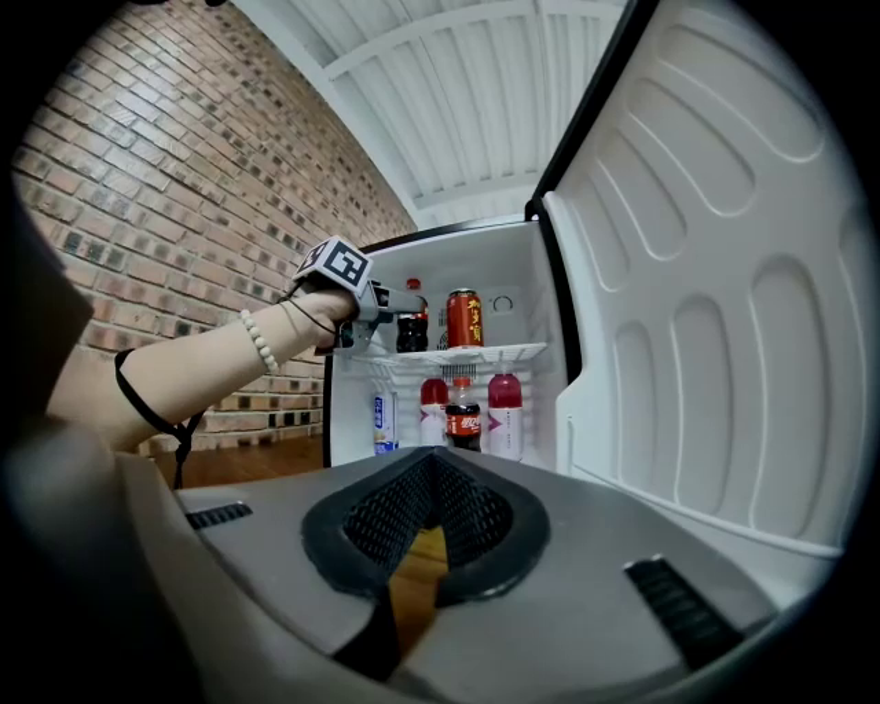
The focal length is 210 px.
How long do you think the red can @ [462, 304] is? around 10.6 centimetres
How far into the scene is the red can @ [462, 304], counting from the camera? around 36.2 centimetres
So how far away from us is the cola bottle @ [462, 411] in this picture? around 32.4 centimetres
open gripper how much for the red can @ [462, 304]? around 6.1 centimetres
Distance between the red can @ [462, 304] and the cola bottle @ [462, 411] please around 18.4 centimetres
